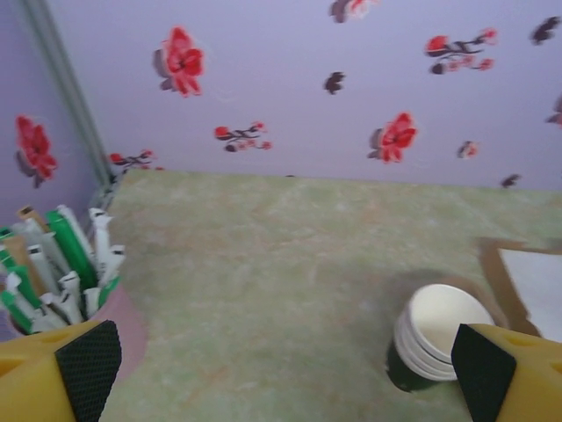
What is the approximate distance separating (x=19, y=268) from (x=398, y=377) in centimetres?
43.5

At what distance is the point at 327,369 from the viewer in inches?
19.00

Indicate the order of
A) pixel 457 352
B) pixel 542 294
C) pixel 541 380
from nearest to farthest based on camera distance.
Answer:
pixel 541 380 < pixel 457 352 < pixel 542 294

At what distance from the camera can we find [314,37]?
0.555 meters

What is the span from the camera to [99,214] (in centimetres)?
38.1

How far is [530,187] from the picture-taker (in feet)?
2.528

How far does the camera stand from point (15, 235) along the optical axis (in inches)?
13.35

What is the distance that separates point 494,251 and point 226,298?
0.462 meters

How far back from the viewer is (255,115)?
0.658 m

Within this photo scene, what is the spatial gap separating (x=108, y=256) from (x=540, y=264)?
68.0 centimetres

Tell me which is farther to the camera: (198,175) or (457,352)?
(198,175)

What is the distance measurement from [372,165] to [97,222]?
0.547 meters

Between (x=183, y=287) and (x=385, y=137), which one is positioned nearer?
(x=183, y=287)

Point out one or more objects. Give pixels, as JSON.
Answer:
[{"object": "pink holder", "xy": [123, 325]}]

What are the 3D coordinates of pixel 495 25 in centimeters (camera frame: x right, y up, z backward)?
(33.6, 29.0, -53.5)

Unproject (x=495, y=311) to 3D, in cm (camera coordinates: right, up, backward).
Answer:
(34.6, -16.2, -55.1)

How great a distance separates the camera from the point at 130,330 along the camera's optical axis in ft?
1.423

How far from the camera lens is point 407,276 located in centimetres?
59.6
